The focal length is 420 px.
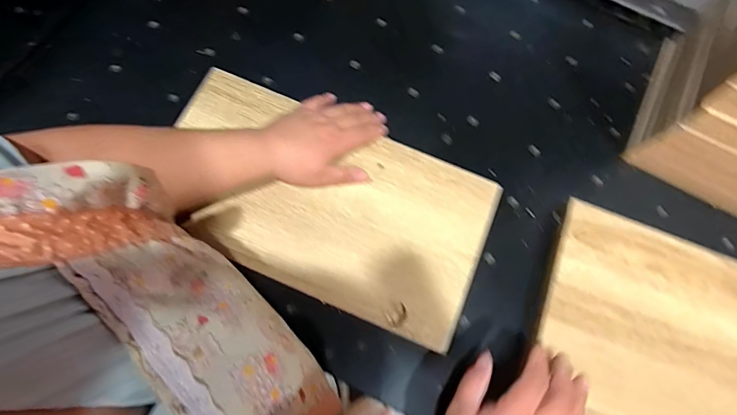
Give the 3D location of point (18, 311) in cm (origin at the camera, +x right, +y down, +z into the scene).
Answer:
(-16.0, 4.8, 19.1)

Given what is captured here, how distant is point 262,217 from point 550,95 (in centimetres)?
39.4

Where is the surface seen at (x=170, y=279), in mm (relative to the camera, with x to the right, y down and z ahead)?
(-124, 45, 262)

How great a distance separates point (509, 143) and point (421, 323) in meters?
0.250

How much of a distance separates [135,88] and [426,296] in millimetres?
420

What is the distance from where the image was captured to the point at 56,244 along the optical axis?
0.223 metres

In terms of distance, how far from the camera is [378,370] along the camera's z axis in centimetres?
43.3

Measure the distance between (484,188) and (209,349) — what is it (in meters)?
0.343

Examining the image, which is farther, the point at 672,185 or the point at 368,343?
the point at 672,185

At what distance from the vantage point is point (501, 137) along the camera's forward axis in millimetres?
523

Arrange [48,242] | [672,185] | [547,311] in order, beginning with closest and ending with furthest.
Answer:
[48,242] < [547,311] < [672,185]

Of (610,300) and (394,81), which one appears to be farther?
(394,81)

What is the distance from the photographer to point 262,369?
0.250m

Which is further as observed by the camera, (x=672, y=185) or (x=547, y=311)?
(x=672, y=185)

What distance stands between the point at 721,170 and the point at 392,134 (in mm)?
365

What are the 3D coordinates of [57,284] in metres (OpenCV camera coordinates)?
(-0.160, 0.039, 0.215)

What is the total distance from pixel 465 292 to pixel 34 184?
0.369m

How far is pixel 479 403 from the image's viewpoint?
0.352m

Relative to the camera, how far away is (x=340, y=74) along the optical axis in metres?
0.536

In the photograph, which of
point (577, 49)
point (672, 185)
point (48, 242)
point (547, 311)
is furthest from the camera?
point (577, 49)

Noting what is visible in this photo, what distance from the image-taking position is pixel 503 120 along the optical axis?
20.84 inches

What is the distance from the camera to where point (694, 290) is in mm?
437

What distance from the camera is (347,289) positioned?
43.7cm
